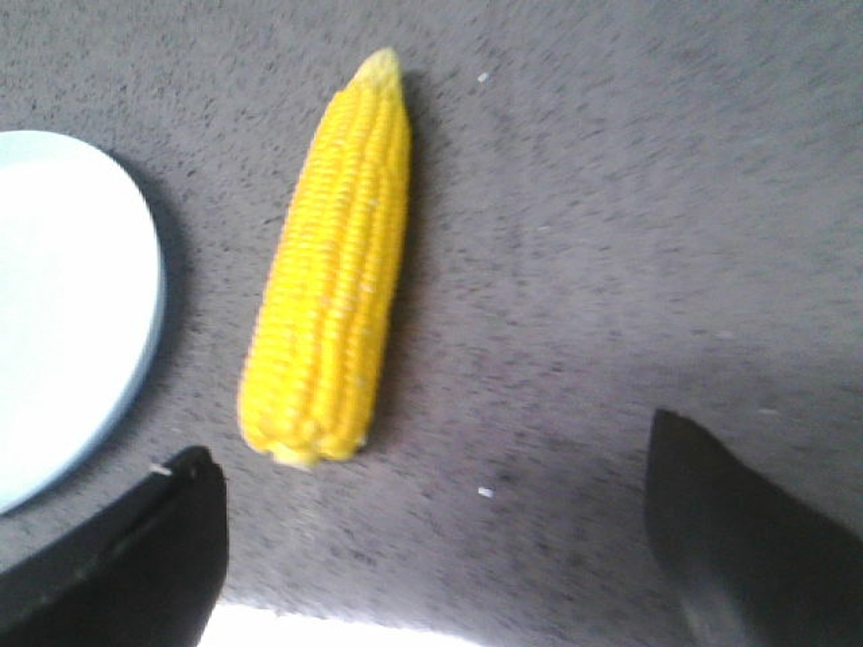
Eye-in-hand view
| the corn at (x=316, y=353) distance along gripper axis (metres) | 0.111 |
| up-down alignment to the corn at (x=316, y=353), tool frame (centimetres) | 2.5 down |
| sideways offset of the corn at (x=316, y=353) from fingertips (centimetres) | 4.2 to the left |
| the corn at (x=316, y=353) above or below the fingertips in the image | above |
